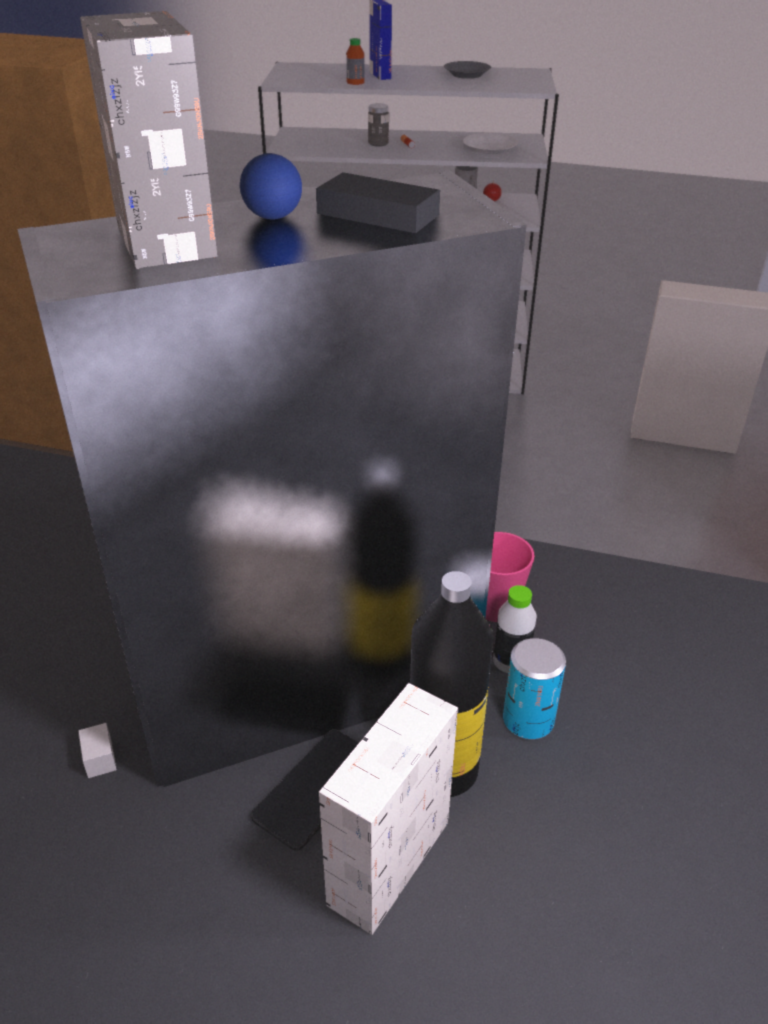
In camera coordinates, the phone has a depth of one thousand eighty-seven millimetres.
In camera coordinates, the block at pixel x=97, y=750 has a depth of one thousand one hundred one millimetres.
In camera coordinates, the box at pixel x=378, y=202 has a depth of eight hundred twenty-one millimetres.
In camera coordinates, the ball has a depth of eight hundred six millimetres.
The physical width of the ball comes out to fifty-four millimetres.
End to end, the block at pixel x=97, y=750 spans about fifty-seven millimetres.
Physically, the box at pixel x=378, y=202 is about one hundred fifteen millimetres in length.
